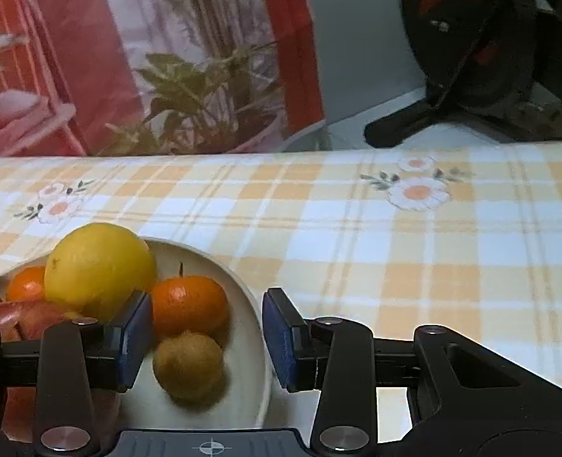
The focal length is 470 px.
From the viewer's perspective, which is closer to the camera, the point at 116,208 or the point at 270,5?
the point at 116,208

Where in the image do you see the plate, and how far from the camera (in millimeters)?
[253, 354], 185 millimeters

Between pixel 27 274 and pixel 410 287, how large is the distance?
19.8cm

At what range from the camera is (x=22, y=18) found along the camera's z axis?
1.868ft

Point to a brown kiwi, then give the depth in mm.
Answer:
(189,366), 181 mm

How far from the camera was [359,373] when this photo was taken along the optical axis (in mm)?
79

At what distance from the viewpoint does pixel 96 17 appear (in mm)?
645

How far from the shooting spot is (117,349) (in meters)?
0.10

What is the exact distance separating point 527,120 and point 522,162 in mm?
1018

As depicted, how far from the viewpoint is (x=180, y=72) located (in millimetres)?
773

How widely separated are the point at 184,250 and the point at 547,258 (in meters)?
0.19

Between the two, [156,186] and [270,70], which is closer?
[156,186]

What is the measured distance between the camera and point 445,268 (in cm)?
23.1

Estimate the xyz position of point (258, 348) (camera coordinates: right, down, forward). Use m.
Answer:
(-0.008, 0.047, 0.183)

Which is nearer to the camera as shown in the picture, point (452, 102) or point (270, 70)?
point (270, 70)

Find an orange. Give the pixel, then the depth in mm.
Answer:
(189, 303), 197 mm

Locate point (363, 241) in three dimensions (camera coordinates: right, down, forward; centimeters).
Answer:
(4.5, 0.7, 26.0)

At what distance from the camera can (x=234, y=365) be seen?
193mm

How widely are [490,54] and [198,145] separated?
29.45 inches

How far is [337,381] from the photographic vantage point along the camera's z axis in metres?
0.08
